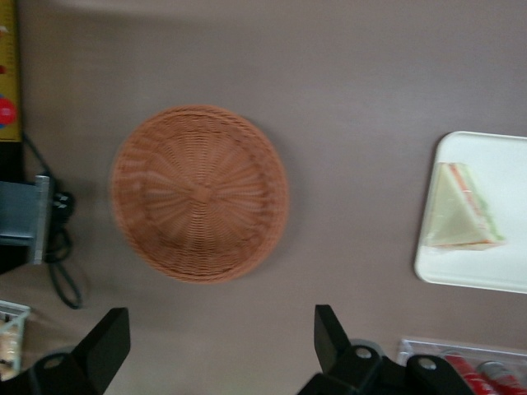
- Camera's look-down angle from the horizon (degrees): 80°
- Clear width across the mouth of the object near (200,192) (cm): 28 cm
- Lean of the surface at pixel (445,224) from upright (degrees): 89°
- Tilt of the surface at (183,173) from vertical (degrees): 88°
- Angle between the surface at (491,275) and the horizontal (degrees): 0°
